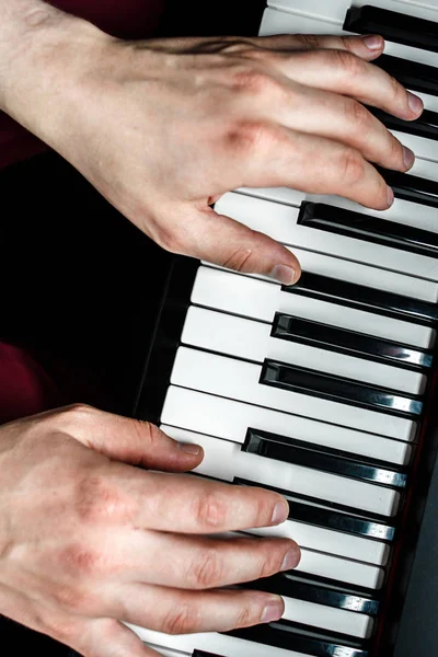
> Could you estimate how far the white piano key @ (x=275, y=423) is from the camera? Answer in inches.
Looks like 26.0 in.
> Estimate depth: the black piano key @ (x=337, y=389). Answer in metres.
It's 0.659 m away.
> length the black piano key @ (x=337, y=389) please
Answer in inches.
close to 3.7 in
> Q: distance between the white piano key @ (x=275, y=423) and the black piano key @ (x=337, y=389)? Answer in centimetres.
Somewhere around 4.0 cm.
